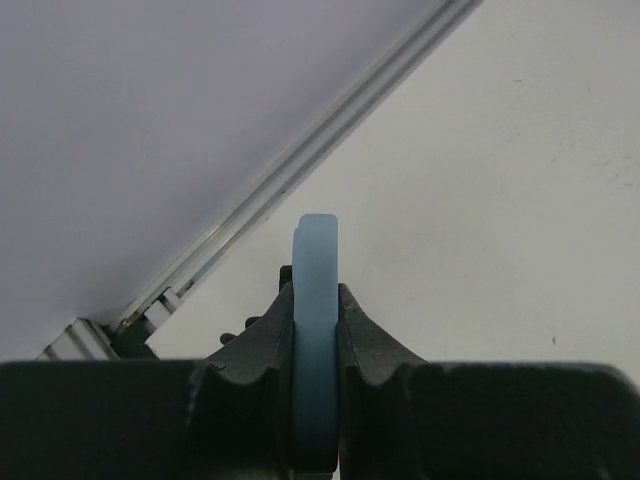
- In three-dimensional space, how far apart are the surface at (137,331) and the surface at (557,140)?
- They're about 49.9 cm apart.
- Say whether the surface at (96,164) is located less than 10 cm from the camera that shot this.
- no
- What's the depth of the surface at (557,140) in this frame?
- The depth is 41.0 cm.
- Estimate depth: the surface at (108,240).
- Its depth is about 39.5 cm.
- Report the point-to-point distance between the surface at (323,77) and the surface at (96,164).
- About 27.9 cm apart.
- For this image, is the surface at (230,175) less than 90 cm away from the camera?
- yes
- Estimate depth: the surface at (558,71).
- I'd say 43.8 cm.
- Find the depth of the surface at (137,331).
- Depth: 43.2 cm.
